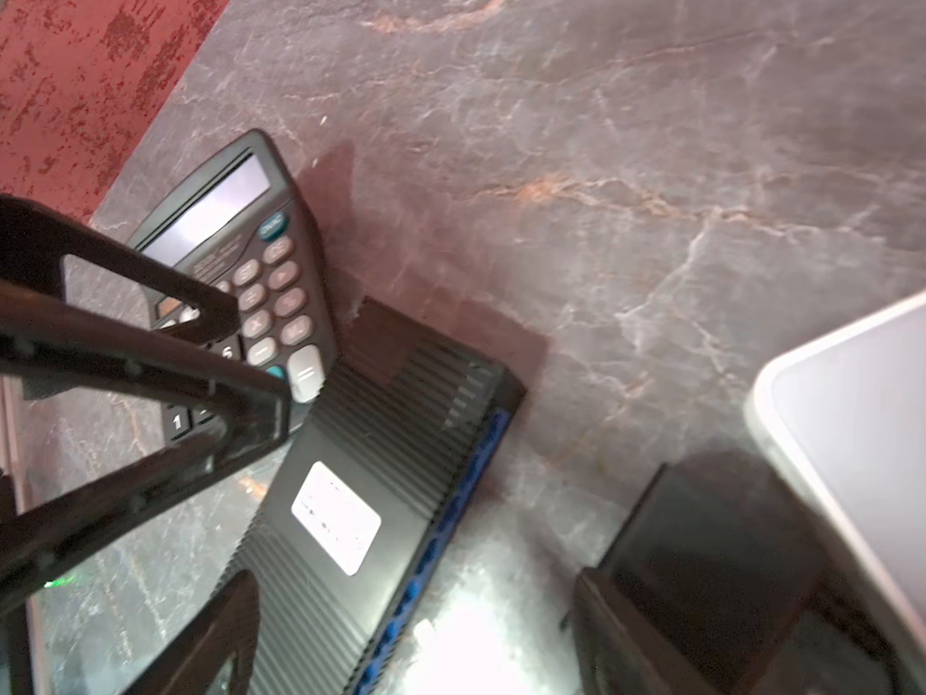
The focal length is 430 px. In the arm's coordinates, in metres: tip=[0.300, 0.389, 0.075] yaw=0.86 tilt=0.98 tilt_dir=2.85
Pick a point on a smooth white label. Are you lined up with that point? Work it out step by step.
Smooth white label: at (334, 515)
Spot straight below the gripper: (497, 577)
Error right in the picture ≈ -0.048 m
Error up in the picture ≈ 0.019 m
Picture right, in the arm's axes = (cos(yaw), sin(yaw)) = (cos(0.86), sin(0.86)) = (0.652, 0.758)
Picture up, in the arm's axes = (-sin(yaw), cos(yaw)) = (-0.758, 0.652)
Move = error right × picture right + error up × picture up = -0.048 × (0.652, 0.758) + 0.019 × (-0.758, 0.652) = (-0.046, -0.024) m
New position = tip + move = (0.300, 0.389) + (-0.046, -0.024) = (0.254, 0.365) m
Distance to move = √((-0.046)² + (-0.024)²) = 0.052 m
Lined up (within 0.02 m)? 0.052 ≥ 0.02, so no
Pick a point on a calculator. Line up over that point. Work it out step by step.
Calculator: at (229, 228)
Spot straight below the gripper: (497, 577)
Error right in the picture ≈ -0.122 m
Error up in the picture ≈ 0.157 m
Picture right, in the arm's axes = (cos(yaw), sin(yaw)) = (cos(0.86), sin(0.86)) = (0.652, 0.758)
Picture up, in the arm's axes = (-sin(yaw), cos(yaw)) = (-0.758, 0.652)
Move = error right × picture right + error up × picture up = -0.122 × (0.652, 0.758) + 0.157 × (-0.758, 0.652) = (-0.199, 0.010) m
New position = tip + move = (0.300, 0.389) + (-0.199, 0.010) = (0.101, 0.399) m
Distance to move = √((-0.199)² + 0.010²) = 0.199 m
Already lined up (within 0.02 m)? 0.199 ≥ 0.02, so no
